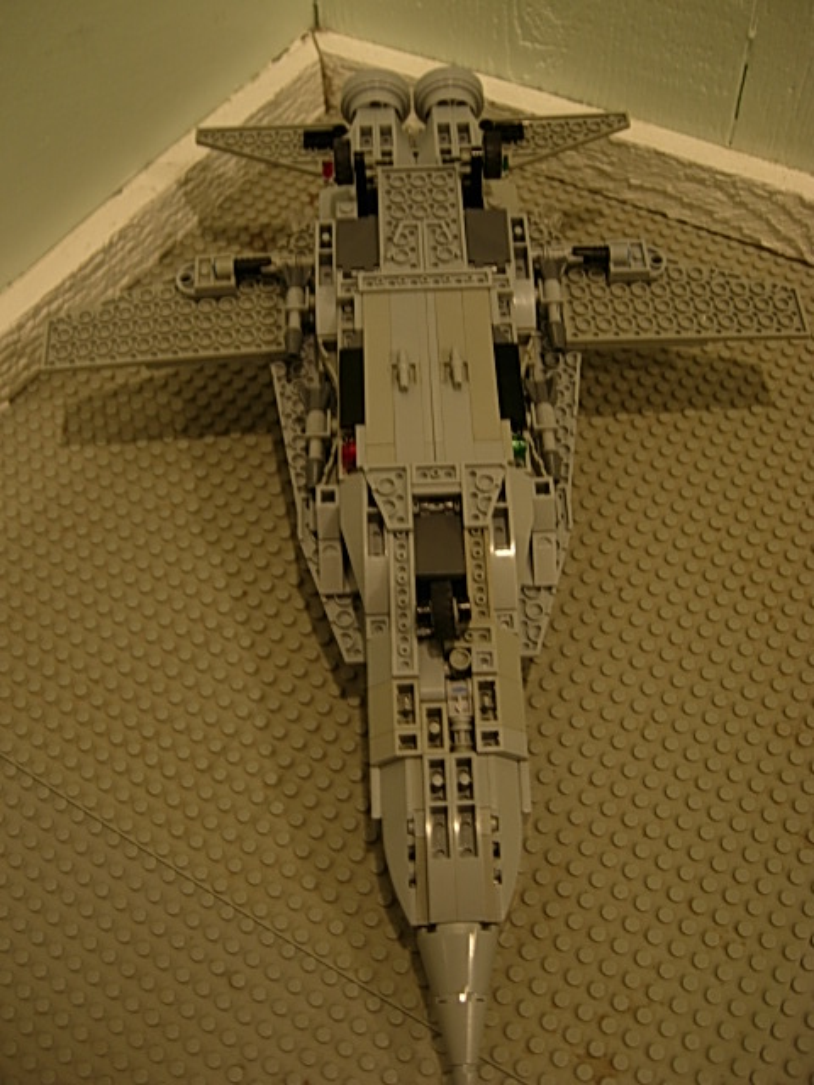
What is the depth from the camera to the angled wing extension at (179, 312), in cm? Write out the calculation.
Edges: (48, 322), (309, 307)
True span across the line of sight ~ 10.2 cm
Span in pixels = sqrt((309 - 48)**2 + (322 - 307)**2) = 261 px
Focal length ~ 1130 px
Distance = focal length * true span / span in pixels = 1130 * 10.2 / 261 = 44.2 cm
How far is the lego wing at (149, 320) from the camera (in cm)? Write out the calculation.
Edges: (45, 333), (284, 317)
True span across the line of sight ~ 9.4 cm
Span in pixels = sqrt((284 - 45)**2 + (333 - 317)**2) = 240 px
Distance = focal length * true span / span in pixels = 1130 * 9.4 / 240 = 44.3 cm
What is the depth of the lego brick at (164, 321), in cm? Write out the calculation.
Edges: (45, 333), (284, 318)
True span across the line of sight ~ 9.4 cm
Span in pixels = sqrt((284 - 45)**2 + (333 - 318)**2) = 239 px
Distance = focal length * true span / span in pixels = 1130 * 9.4 / 239 = 44.4 cm
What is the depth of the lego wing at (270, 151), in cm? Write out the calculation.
Edges: (195, 134), (344, 134)
True span across the line of sight ~ 6.6 cm
Span in pixels = 344 - 195 = 149 px
Distance = focal length * true span / span in pixels = 1130 * 6.6 / 149 = 50.1 cm
